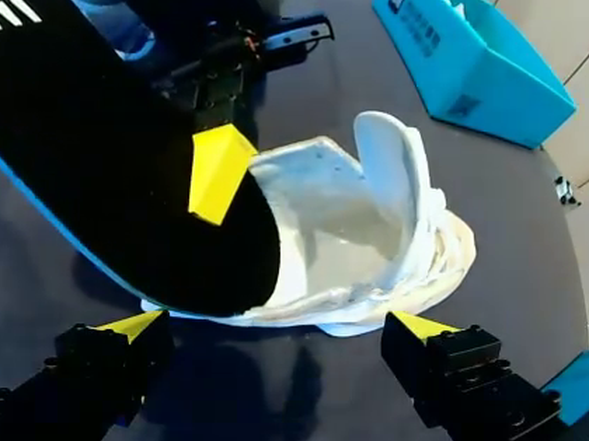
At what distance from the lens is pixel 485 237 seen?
31.0cm

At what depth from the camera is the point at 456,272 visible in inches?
8.37

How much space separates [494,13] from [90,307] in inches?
35.55

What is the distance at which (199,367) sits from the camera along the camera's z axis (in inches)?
7.75

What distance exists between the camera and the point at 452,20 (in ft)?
0.96

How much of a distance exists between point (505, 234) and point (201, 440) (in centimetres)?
40.9

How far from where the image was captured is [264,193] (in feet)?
0.62

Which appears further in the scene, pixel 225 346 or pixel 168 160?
pixel 225 346

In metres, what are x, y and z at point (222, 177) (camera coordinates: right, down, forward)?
(-0.030, -0.018, 0.120)

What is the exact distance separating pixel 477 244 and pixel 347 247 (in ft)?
0.68

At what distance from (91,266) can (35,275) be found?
63 millimetres

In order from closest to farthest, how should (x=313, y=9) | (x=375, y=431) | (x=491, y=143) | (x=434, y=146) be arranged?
(x=375, y=431) → (x=434, y=146) → (x=491, y=143) → (x=313, y=9)

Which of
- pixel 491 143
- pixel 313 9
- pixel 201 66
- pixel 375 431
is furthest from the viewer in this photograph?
pixel 313 9

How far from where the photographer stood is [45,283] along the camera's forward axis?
18.5 centimetres

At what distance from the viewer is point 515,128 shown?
38.2 centimetres

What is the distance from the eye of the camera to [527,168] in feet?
1.32

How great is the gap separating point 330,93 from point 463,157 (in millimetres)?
205

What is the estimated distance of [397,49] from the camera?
0.44 metres

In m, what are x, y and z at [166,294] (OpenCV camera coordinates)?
(-0.044, 0.026, 0.094)

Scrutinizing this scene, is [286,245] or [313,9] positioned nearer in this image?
[286,245]

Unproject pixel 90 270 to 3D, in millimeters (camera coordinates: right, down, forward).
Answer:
(-169, 44, 202)

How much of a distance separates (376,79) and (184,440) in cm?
47.5

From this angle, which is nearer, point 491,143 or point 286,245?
point 286,245
